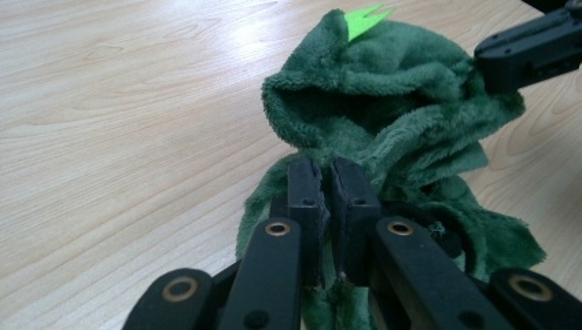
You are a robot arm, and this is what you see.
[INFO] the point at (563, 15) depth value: 14.3 cm
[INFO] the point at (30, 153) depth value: 20.2 cm
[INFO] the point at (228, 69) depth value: 26.7 cm
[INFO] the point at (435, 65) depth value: 13.0 cm
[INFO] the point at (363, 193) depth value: 8.3 cm
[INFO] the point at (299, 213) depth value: 7.9 cm
